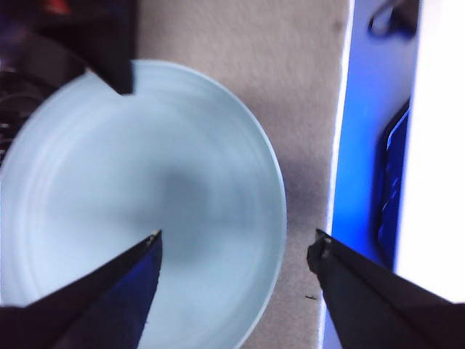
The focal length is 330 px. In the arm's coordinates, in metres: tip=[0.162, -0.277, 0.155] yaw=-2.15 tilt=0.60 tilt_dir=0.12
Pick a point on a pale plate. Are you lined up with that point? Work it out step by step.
Pale plate: pixel (109, 219)
Going straight down, the gripper lands at: (311, 222)
Gap right in the image ≈ -0.128 m
Gap up in the image ≈ 0.006 m
Image right, in the arm's axes = (cos(yaw), sin(yaw)) = (cos(-2.15), sin(-2.15)) = (-0.547, -0.837)
Image up, in the arm's axes = (-sin(yaw), cos(yaw)) = (0.837, -0.547)
Move = gap right * image right + gap up * image up = -0.128 * (-0.547, -0.837) + 0.006 * (0.837, -0.547) = (0.075, 0.104) m
Target = tip + move = (0.162, -0.277) + (0.075, 0.104) = (0.237, -0.173) m
Length of the move = sqrt(0.075^2 + 0.104^2) = 0.128 m
Lined up (within 0.02 m)? 0.128 >= 0.02, so no
